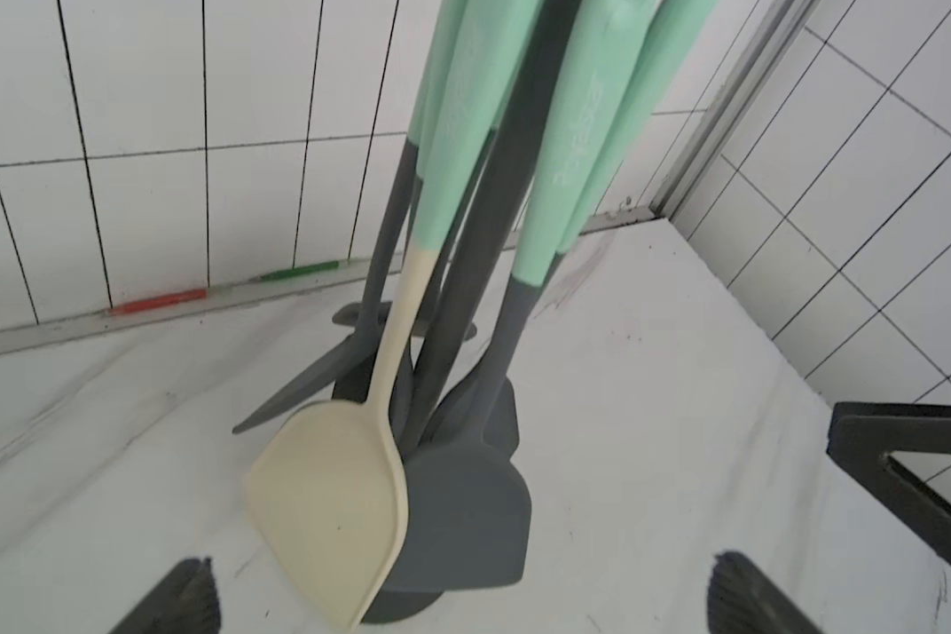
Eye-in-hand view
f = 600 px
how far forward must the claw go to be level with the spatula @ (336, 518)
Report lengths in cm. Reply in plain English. Only counting the approach direction, the spatula @ (336, 518) is forward of the fingertip plane by 14.4cm.
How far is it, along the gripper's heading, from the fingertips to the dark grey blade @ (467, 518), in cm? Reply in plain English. Looking down the gripper's axis, the fingertips are behind the dark grey blade @ (467, 518) by 15.3cm.
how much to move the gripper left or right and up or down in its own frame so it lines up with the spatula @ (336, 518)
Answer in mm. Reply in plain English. The alignment correction needed for the spatula @ (336, 518) in the gripper's own frame is 56mm to the left and 160mm down.
